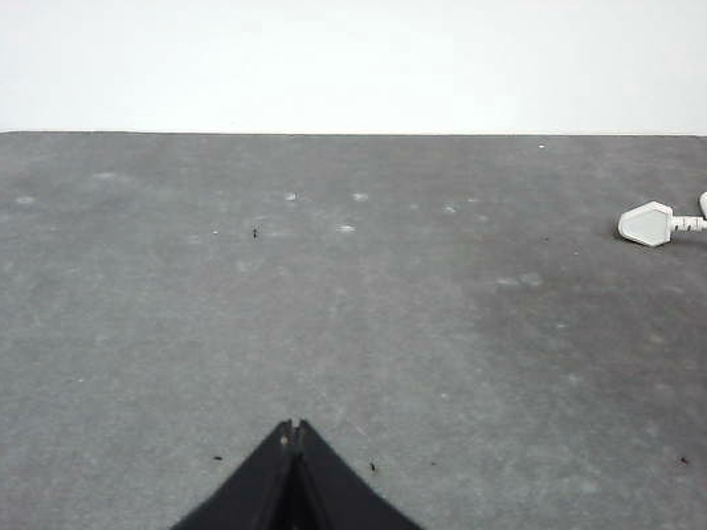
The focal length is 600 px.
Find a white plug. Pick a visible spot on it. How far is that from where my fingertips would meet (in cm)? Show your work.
Where the fingertips would meet: at (293, 440), depth ~ 13.3 cm
White plug: at (652, 223), depth ~ 46.2 cm
Forward = object depth - fingertip depth = 46.2 - 13.3 = 32.9 cm
Right of the fingertips ~ 27.4 cm
Down from the fingertips ~ -10.0 cm
Distance = sqrt(forward**2 + right**2 + down**2) = sqrt(32.9**2 + 27.4**2 + (-10.0)**2) = 44.0 cm
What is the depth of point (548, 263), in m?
0.441
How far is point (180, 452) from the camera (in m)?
0.280
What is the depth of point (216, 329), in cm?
36.6
